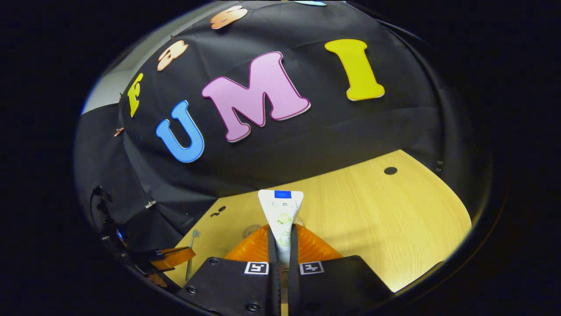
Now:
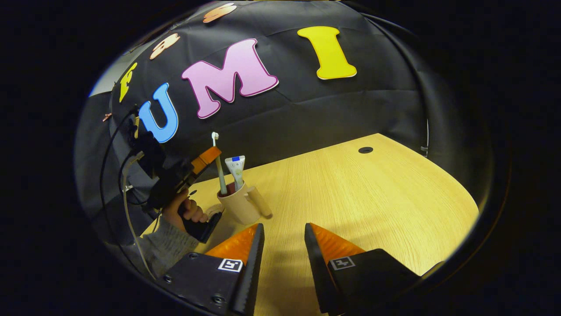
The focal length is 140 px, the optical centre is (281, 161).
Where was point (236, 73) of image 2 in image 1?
[264, 93]
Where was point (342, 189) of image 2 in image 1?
[372, 214]
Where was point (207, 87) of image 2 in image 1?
[233, 109]
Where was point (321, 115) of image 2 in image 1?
[351, 136]
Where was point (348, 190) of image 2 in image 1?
[377, 215]
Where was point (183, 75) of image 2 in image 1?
[203, 93]
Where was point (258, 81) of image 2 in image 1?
[289, 104]
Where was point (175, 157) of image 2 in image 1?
[201, 175]
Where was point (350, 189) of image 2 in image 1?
[378, 215]
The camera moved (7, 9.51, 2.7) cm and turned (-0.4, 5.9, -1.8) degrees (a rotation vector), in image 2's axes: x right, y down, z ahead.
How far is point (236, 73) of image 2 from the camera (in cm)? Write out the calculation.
Match in image 1: (264, 93)
Lens distortion: too large to triangulate
Depth by eye: about 40.7 cm
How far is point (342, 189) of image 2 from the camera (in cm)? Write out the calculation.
Match in image 1: (372, 214)
Lens distortion: too large to triangulate
Depth by eye: about 29.3 cm
